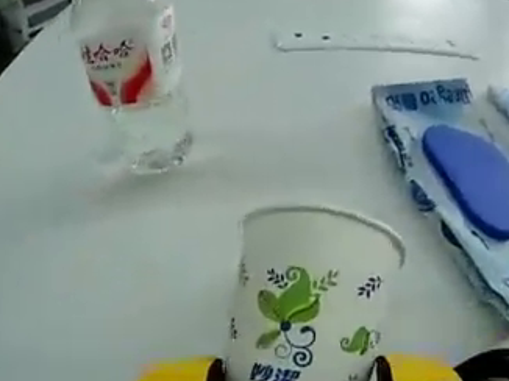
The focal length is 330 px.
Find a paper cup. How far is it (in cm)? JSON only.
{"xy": [319, 267], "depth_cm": 11.1}
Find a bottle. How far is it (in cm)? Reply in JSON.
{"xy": [122, 13], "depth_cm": 12.2}
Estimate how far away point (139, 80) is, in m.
0.15
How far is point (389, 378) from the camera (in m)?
0.09
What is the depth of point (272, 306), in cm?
11.0
